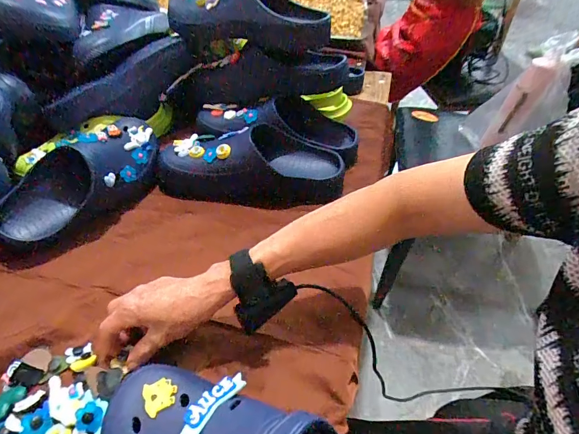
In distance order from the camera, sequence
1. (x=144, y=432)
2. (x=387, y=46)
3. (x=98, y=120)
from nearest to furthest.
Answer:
(x=144, y=432) < (x=98, y=120) < (x=387, y=46)

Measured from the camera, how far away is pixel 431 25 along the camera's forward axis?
47.28 inches

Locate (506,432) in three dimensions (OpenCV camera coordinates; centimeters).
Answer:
(26.1, 25.9, 45.2)

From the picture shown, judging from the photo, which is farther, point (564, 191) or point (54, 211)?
point (54, 211)

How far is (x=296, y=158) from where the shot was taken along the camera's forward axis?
0.586 m

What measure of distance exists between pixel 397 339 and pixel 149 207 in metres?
0.827

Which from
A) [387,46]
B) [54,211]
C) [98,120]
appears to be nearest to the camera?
[54,211]

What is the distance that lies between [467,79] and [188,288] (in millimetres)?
1354

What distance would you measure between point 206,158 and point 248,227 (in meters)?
0.127

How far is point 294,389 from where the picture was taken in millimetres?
372

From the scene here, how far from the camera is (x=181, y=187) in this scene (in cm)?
56.0

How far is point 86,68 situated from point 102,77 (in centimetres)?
2.9

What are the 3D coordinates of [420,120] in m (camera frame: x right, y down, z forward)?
(0.396, -0.293, 1.077)

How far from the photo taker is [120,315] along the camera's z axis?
35.6 cm

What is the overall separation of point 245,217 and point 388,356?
69.9 centimetres

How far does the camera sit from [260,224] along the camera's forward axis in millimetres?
541

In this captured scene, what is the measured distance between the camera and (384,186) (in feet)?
1.153

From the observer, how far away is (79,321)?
1.357ft

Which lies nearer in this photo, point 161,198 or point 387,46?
point 161,198

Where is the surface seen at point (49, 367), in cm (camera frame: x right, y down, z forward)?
(-25.3, 15.9, 36.8)

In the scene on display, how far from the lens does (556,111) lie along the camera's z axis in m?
0.825

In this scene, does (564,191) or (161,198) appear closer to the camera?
(564,191)
